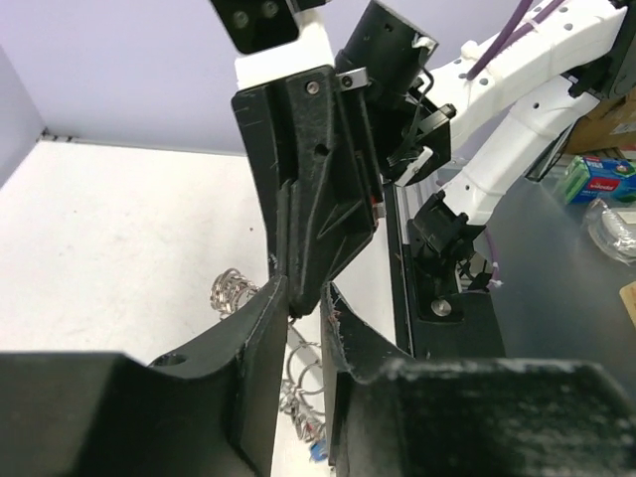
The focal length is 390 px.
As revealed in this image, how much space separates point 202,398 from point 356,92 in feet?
0.64

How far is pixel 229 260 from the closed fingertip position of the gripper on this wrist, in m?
0.51

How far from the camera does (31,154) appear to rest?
2.483 ft

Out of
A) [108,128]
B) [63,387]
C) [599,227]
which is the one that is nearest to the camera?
[63,387]

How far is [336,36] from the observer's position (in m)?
0.65

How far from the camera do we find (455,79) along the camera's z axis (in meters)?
0.33

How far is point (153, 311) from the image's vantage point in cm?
57.1

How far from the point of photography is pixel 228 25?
0.697ft

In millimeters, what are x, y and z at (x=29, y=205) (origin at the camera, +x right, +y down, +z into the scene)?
(-503, -66, 678)

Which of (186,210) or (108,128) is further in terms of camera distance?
(108,128)

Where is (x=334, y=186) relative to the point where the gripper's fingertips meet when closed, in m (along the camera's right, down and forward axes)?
(0.015, -0.048, 0.064)

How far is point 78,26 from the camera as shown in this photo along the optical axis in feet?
2.17

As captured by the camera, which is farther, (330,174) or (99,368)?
(330,174)

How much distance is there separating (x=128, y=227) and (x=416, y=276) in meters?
0.49

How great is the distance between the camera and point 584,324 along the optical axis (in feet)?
1.99

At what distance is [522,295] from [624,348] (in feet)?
0.52

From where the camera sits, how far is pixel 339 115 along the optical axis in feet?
0.66

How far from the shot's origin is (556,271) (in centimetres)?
66.6

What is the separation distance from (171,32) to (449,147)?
0.56 metres

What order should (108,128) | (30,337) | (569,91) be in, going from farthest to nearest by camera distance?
(108,128) → (30,337) → (569,91)

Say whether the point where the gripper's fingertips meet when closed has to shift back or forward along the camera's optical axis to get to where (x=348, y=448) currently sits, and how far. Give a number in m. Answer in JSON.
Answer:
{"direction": "back", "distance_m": 0.093}

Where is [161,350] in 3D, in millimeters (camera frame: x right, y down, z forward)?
(-213, 148, 536)

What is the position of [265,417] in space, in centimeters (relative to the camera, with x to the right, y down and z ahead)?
(-1.3, 4.5, 10.1)

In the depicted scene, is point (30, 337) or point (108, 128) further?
point (108, 128)

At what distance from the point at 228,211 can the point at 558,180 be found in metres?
0.67

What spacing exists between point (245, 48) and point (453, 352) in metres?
0.50

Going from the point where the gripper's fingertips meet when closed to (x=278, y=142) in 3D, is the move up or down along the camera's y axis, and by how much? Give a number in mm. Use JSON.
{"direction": "up", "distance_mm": 70}
